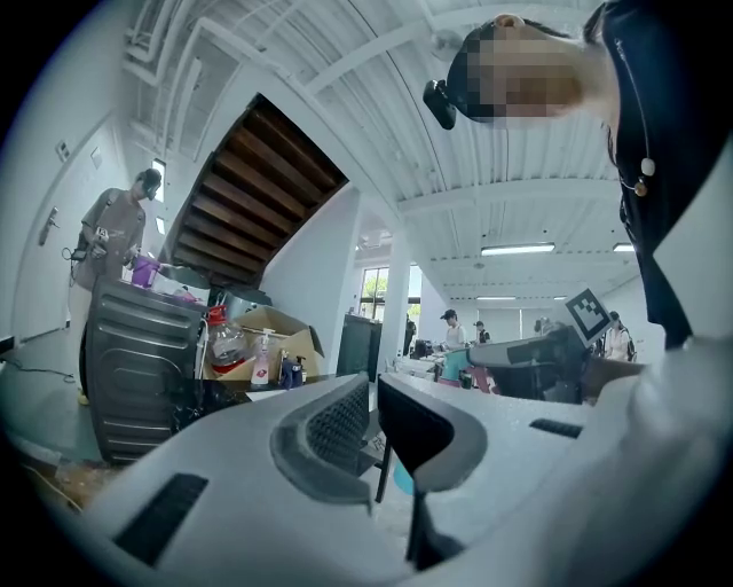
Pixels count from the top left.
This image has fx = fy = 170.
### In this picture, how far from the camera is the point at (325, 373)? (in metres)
1.35 metres

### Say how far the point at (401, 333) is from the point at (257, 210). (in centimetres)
220 centimetres

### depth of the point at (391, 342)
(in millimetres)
2004 millimetres

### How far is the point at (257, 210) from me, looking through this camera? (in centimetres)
162 centimetres

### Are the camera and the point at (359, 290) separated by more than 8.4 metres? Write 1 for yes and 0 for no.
0

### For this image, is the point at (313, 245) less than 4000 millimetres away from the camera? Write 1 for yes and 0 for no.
1

